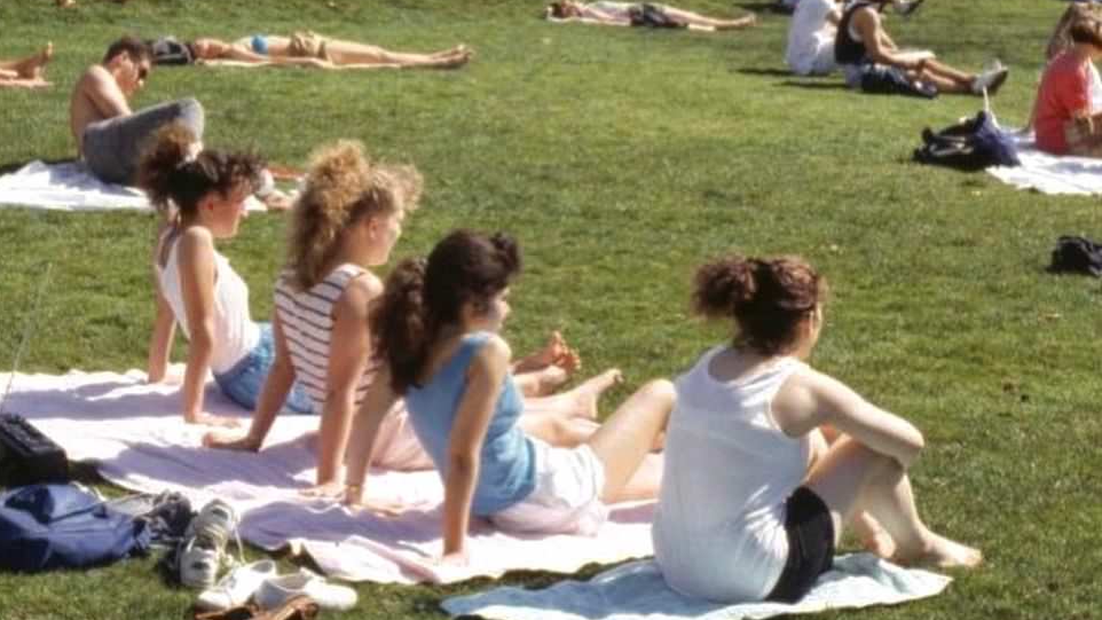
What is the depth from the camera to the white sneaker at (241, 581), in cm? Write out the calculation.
Edge pixels: (212, 608), (269, 559)
True span across the view ≈ 23.7 cm
Apparent span = √((269 - 212)² + (608 - 559)²) = 75 px
Focal length ≈ 2950 px
Distance = focal length · true span / apparent span = 2950 · 23.7 / 75 = 932.2 cm
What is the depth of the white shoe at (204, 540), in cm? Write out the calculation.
Edge pixels: (222, 500), (193, 590)
True span across the view ≈ 30.7 cm
Apparent span = √((222 - 193)² + (590 - 500)²) = 95 px
Distance = focal length · true span / apparent span = 2950 · 30.7 / 95 = 953.3 cm
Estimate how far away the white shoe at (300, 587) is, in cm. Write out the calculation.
Edge pixels: (257, 588), (358, 596)
True span across the view ≈ 31.6 cm
Apparent span = √((358 - 257)² + (596 - 588)²) = 101 px
Distance = focal length · true span / apparent span = 2950 · 31.6 / 101 = 923.0 cm
